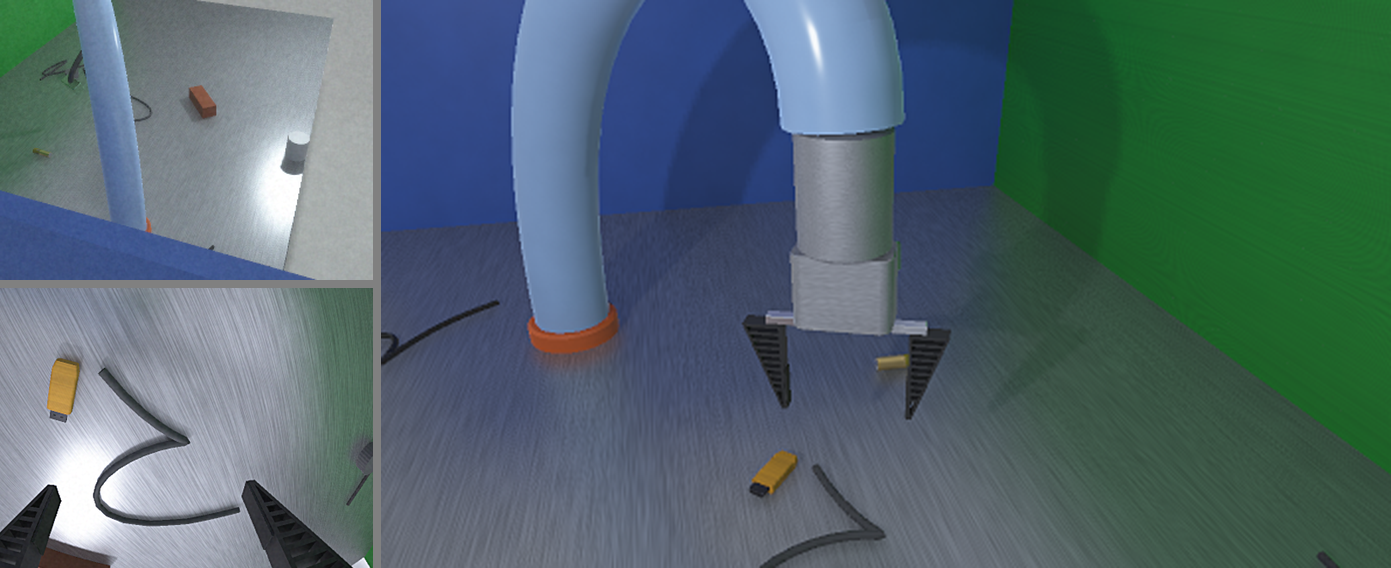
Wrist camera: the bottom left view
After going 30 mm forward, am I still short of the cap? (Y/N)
Y
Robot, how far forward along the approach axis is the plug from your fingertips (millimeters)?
approximately 79 mm
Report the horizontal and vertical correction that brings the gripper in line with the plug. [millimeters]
left 62 mm and up 22 mm
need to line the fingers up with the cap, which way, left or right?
right
